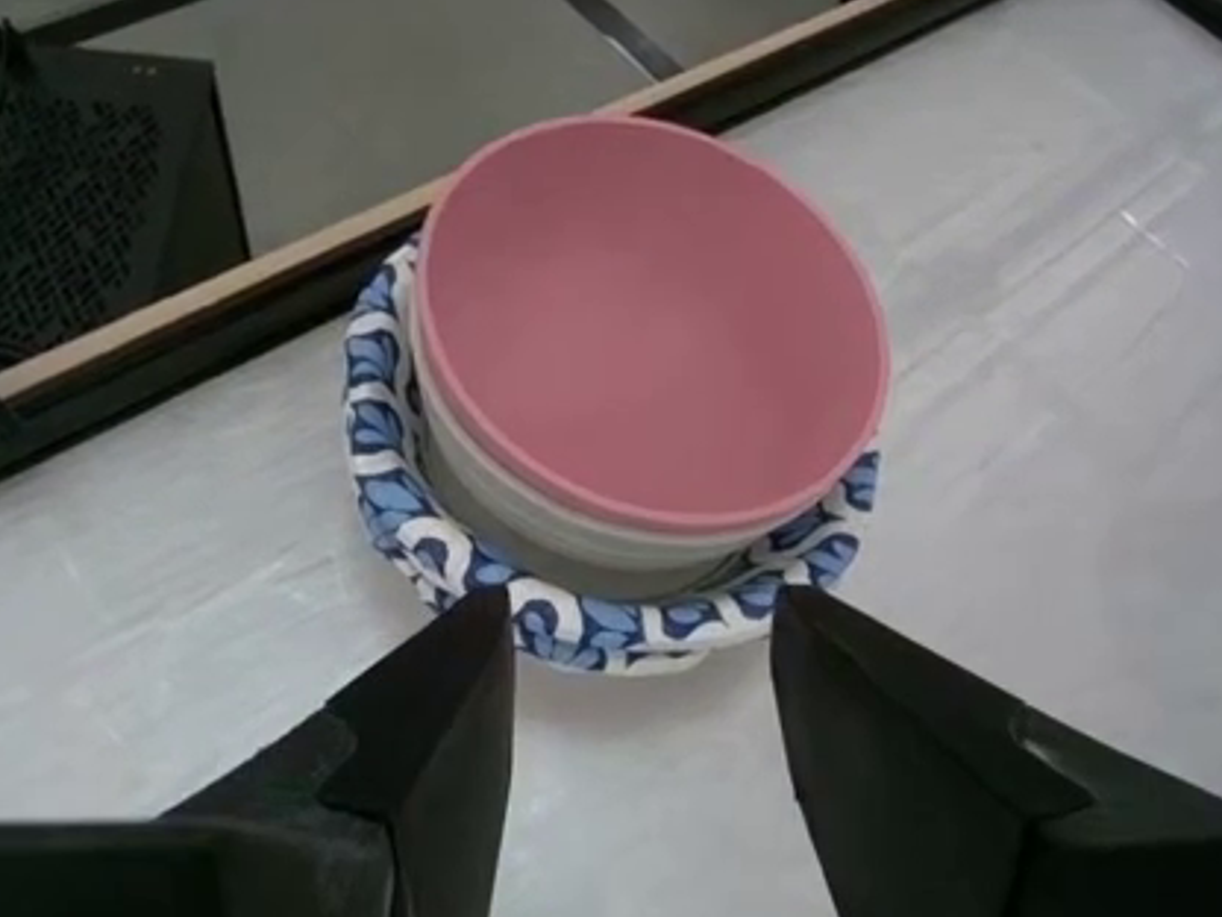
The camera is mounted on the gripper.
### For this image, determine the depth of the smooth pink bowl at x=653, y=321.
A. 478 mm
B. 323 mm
B

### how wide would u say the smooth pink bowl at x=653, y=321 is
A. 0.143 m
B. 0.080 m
A

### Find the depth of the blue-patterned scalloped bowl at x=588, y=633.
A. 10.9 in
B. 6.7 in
A

